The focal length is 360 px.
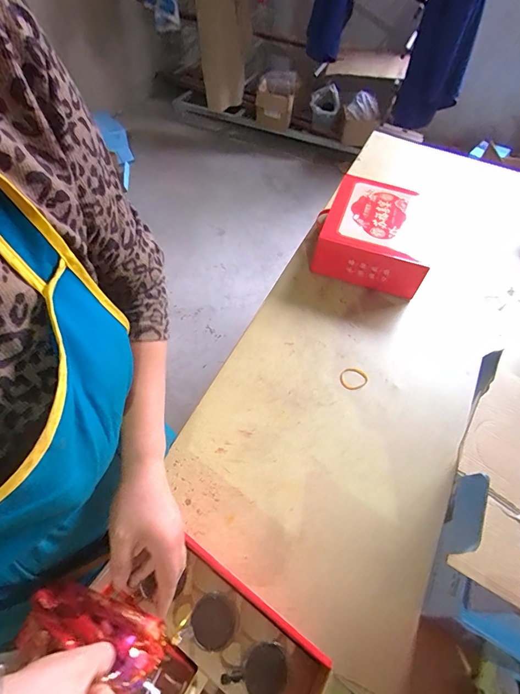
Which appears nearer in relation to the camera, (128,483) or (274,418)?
(128,483)

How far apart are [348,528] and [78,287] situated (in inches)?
22.58

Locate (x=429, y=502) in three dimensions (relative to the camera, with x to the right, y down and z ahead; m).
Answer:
(0.311, 0.287, 0.660)

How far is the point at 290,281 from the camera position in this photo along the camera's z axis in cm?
95.8

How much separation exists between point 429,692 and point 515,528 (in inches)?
12.04

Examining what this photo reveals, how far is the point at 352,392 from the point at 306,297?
289 millimetres

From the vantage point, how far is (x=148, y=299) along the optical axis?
38.8 centimetres

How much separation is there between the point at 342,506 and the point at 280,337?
38.3 centimetres

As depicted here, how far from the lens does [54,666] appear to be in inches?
11.80

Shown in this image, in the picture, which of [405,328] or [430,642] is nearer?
[430,642]

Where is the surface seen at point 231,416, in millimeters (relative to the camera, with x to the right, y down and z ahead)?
(-56, 138, 715)

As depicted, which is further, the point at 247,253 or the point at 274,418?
the point at 247,253

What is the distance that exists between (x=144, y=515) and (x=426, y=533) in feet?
1.689

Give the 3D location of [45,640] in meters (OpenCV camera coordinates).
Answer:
(-0.210, 0.289, 0.352)

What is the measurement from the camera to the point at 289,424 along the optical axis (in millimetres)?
715

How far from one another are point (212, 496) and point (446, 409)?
50.9 cm

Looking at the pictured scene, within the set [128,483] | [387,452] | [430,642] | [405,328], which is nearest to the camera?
[128,483]

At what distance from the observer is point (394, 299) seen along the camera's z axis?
0.920 m

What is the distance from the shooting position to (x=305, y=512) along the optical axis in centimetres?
61.9

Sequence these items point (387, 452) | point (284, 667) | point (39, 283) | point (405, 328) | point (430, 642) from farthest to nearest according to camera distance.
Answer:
point (405, 328)
point (387, 452)
point (430, 642)
point (284, 667)
point (39, 283)

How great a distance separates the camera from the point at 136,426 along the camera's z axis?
377 mm

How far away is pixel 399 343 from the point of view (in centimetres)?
86.4

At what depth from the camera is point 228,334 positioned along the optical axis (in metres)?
1.728
